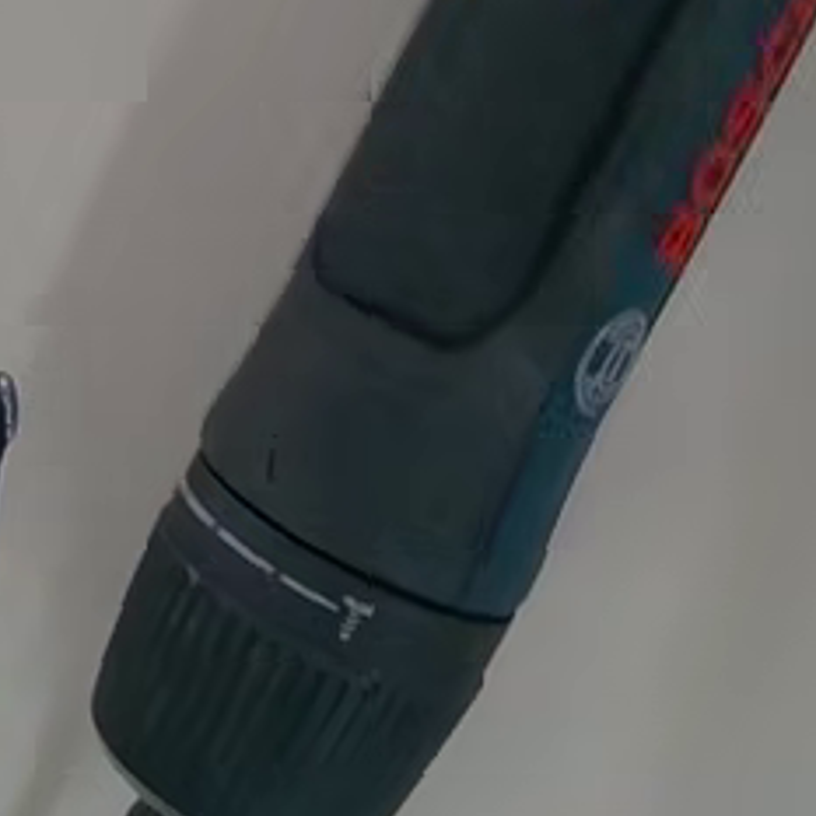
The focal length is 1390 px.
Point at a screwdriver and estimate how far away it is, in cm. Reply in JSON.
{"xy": [344, 558], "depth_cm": 12.8}
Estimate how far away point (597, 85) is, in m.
0.12
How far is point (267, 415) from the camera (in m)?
0.13
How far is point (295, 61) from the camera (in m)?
0.16
